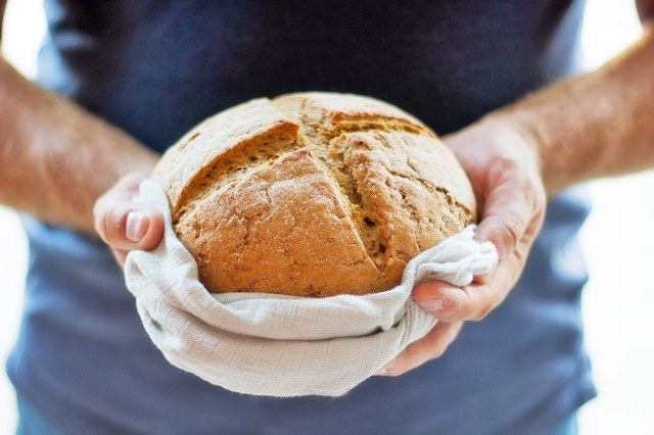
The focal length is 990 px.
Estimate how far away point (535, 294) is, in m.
0.83
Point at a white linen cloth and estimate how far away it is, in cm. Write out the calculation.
Location: (281, 321)
Edges: (143, 321), (496, 262)
Apparent span = √((496 - 143)² + (321 - 262)²) = 358 px
True span ≈ 21.5 cm
Distance from the camera = focal length × true span / apparent span = 990 × 21.5 / 358 = 59.5 cm
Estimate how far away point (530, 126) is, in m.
0.80
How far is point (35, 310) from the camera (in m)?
0.86
